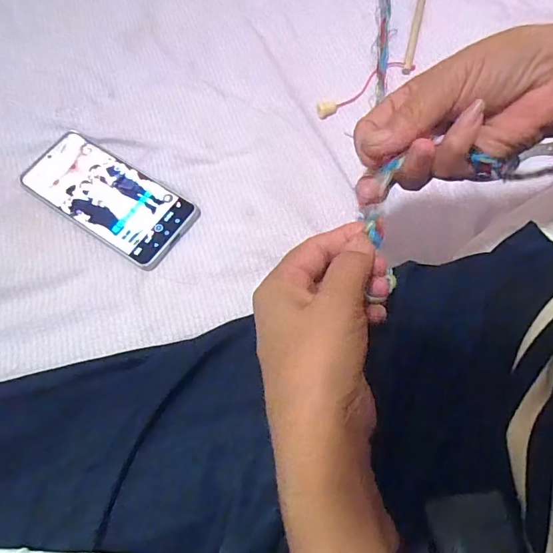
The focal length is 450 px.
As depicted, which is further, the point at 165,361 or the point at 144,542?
the point at 165,361

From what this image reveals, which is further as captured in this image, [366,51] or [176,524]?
[366,51]

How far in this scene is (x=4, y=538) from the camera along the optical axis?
0.799 ft

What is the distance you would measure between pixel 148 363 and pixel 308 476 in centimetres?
18.4

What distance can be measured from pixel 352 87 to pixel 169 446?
0.392 metres

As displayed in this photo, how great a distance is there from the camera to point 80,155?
44.0cm

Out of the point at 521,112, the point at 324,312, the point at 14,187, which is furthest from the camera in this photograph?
the point at 14,187

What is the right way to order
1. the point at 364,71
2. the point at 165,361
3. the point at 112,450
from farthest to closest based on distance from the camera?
1. the point at 364,71
2. the point at 165,361
3. the point at 112,450

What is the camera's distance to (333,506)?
177mm

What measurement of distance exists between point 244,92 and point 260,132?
56mm

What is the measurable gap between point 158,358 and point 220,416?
8.3cm

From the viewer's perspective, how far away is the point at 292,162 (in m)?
0.439

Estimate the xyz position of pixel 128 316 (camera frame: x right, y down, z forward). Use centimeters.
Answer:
(-12.3, 3.3, 37.5)

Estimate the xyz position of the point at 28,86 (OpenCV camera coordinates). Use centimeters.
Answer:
(-26.2, -20.1, 47.8)

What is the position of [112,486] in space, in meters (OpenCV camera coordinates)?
(-0.092, 0.117, 0.254)

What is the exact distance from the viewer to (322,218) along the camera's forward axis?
1.361ft

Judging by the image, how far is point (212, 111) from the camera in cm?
46.0

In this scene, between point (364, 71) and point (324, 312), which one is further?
point (364, 71)

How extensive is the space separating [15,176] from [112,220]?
4.33 inches

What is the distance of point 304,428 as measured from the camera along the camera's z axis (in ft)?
0.611

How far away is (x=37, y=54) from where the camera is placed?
1.627 ft

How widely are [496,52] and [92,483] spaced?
319mm

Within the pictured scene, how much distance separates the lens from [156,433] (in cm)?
27.1
